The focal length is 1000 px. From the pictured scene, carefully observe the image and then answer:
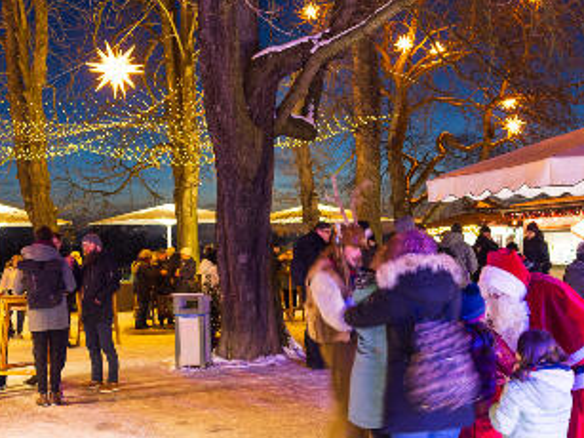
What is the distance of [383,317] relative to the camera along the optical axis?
489cm

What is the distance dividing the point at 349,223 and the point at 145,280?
1333cm

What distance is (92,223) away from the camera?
27.5m

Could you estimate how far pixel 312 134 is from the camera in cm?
1401

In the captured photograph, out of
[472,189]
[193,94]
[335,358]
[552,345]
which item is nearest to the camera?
[552,345]

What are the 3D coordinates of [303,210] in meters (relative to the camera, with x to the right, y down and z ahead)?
(0.27, -0.20, 24.18)

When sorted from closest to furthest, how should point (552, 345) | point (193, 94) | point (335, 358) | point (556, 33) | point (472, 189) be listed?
point (552, 345) → point (335, 358) → point (472, 189) → point (556, 33) → point (193, 94)

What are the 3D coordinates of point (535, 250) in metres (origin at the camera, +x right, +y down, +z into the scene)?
(3.76, 0.49, 15.64)

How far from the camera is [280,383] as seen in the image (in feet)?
36.9

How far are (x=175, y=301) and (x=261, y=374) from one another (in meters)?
1.75

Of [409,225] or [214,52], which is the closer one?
[409,225]

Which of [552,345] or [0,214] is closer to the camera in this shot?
[552,345]

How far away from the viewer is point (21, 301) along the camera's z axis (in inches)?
426

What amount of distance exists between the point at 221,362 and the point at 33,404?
3278mm

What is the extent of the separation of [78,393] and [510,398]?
7.00 metres

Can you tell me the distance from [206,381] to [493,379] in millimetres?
6867

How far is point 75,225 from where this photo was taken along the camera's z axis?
1143 inches

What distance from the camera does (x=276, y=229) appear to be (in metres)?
25.0

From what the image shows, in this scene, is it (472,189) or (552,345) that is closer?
(552,345)

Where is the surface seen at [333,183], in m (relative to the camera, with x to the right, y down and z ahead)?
(0.23, -0.20, 5.63)

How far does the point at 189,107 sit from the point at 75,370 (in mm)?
9426

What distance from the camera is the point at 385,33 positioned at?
23.3 meters

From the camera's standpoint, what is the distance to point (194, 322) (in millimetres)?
12623
